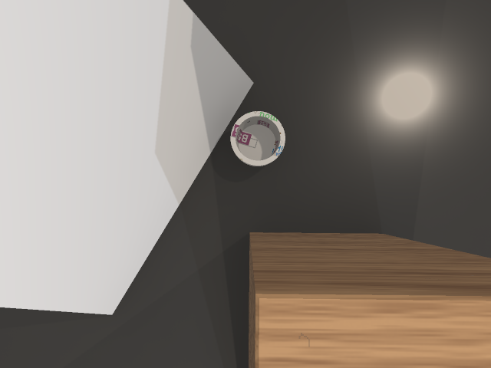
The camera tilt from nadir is 2 deg.
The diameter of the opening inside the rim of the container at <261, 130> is 2.7 cm.
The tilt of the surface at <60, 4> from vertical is 30 deg.
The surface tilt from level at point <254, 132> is 0 deg.
